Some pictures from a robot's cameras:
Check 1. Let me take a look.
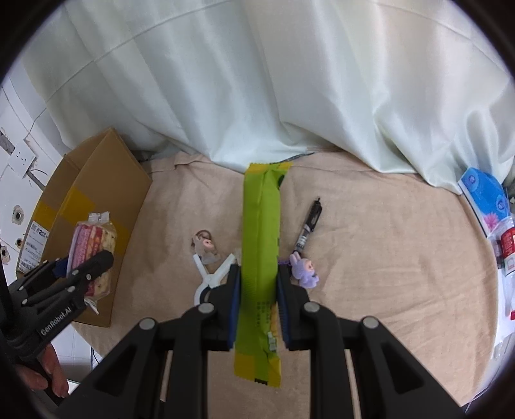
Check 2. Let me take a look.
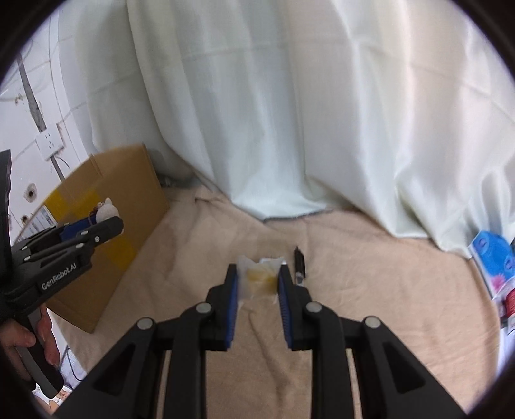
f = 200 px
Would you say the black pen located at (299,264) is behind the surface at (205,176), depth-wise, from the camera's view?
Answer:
no
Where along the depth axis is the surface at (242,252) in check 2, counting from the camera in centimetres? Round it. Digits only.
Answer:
30
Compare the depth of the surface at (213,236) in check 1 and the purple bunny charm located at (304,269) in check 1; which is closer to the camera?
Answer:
purple bunny charm located at (304,269) in check 1
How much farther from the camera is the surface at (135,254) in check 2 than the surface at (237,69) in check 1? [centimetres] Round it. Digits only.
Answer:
8
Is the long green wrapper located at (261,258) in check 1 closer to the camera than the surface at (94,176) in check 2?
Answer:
yes
